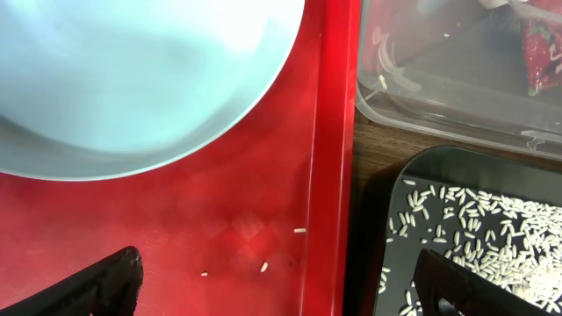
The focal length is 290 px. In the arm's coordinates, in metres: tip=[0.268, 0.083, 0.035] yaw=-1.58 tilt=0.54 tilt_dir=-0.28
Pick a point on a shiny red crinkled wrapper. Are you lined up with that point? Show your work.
Shiny red crinkled wrapper: pixel (541, 27)
Where the gripper would land: (263, 235)
Gap right in the picture ≈ 0.165 m
Gap up in the picture ≈ 0.120 m
Picture right, in the arm's axes = (cos(yaw), sin(yaw)) = (cos(-1.58), sin(-1.58)) = (-0.009, -1.000)
Picture up, in the arm's axes = (-sin(yaw), cos(yaw)) = (1.000, -0.009)
Move = gap right × picture right + gap up × picture up = 0.165 × (-0.009, -1.000) + 0.120 × (1.000, -0.009) = (0.119, -0.166) m
Target = tip + move = (0.268, 0.083) + (0.119, -0.166) = (0.387, -0.083) m
Length of the move = √(0.119² + (-0.166)²) = 0.204 m
Lined up (within 0.02 m)? 0.204 ≥ 0.02, so no
